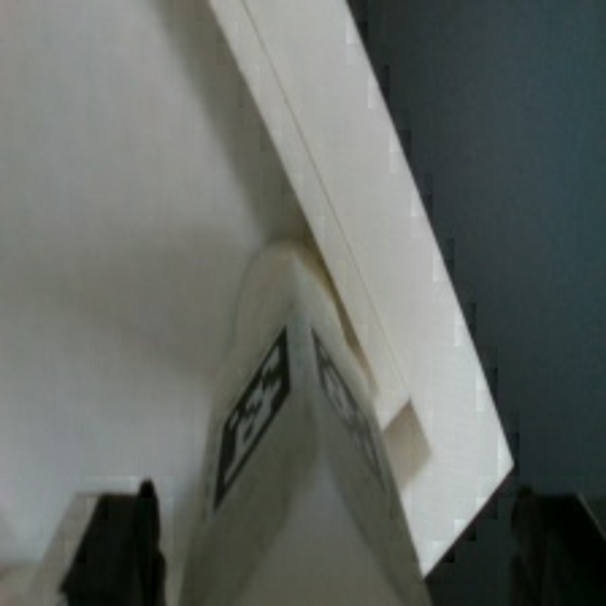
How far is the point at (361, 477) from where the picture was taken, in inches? Maybe 2.7 in.
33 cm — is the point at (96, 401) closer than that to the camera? Yes
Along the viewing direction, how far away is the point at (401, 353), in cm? Close to 12.6 cm.
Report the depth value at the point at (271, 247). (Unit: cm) Estimated at 14.0 cm.
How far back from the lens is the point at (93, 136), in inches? Roughly 5.2 in from the viewpoint.
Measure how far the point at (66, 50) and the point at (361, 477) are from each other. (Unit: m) The distance is about 0.116 m.
